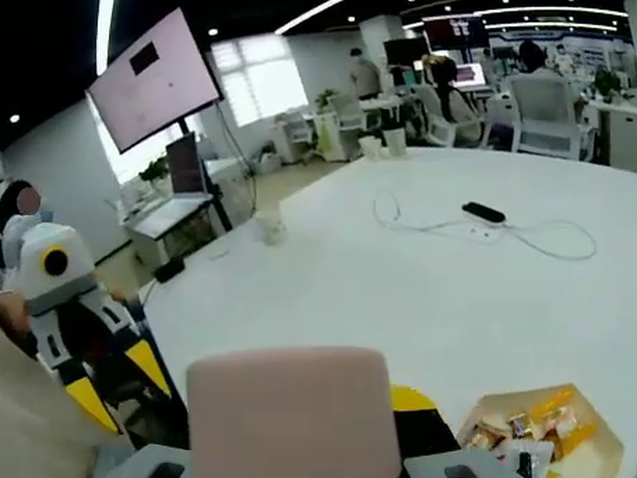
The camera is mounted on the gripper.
The estimated depth of the paper cup at (x=271, y=227) from the camera is 74.7cm.
Pixel (x=285, y=190) has a depth from the camera of 370.6cm.
Along the camera's viewing axis, pixel (x=238, y=66) is 444.6cm out.
The estimated distance from pixel (x=347, y=337) to the paper cup at (x=271, y=227) is 40.4cm.
Of the two, pixel (x=270, y=31) and pixel (x=187, y=37), the one nearest the camera is pixel (x=187, y=37).
In this photo, of pixel (x=347, y=337) and pixel (x=178, y=200), the more distant one is pixel (x=178, y=200).
The camera's distance to pixel (x=404, y=324) comes out to 41.0cm.
